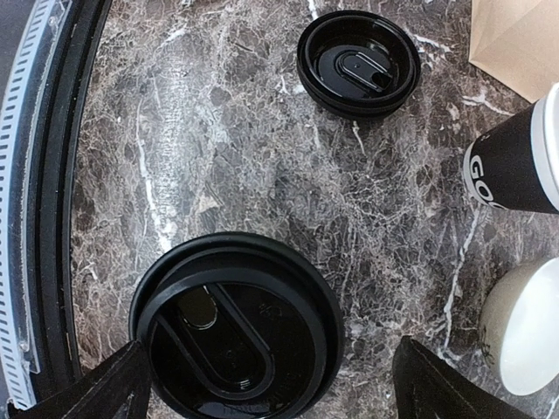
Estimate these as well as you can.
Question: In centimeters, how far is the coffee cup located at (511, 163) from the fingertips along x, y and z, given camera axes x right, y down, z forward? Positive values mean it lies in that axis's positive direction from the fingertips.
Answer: (15.7, -8.2, 5.7)

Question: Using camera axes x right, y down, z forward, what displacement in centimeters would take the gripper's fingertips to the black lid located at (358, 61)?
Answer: (6.5, -16.4, 10.6)

